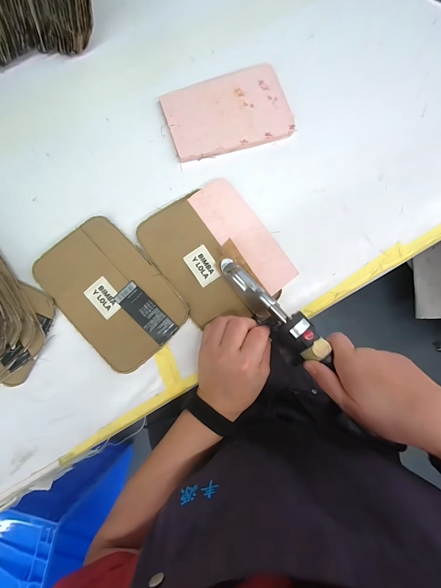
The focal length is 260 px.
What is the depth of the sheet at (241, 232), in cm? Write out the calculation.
Edges: (203, 186), (284, 287)
Physical span ≈ 18.0 cm
Span in pixels = √((284 − 203)² + (287 − 186)²) = 129 px
Depth = focal length × physical span / span in pixels = 260 × 18.0 / 129 = 36.3 cm
